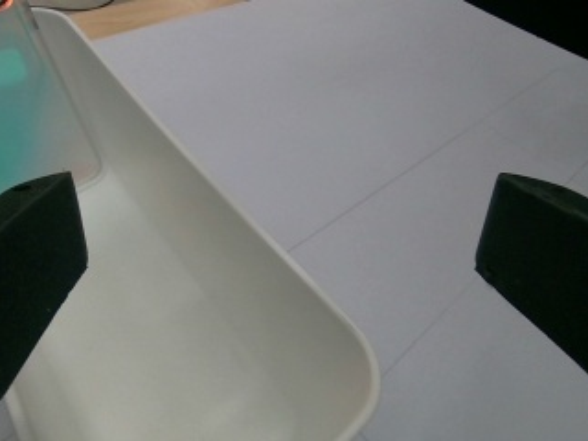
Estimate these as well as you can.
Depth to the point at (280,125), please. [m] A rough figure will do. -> 0.35 meters.
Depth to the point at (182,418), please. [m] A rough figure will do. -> 0.19 meters.
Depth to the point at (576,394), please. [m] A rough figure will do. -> 0.24 meters.
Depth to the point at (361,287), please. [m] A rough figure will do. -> 0.26 meters.
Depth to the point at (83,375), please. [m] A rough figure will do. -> 0.19 meters.
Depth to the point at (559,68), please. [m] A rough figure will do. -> 0.51 meters.
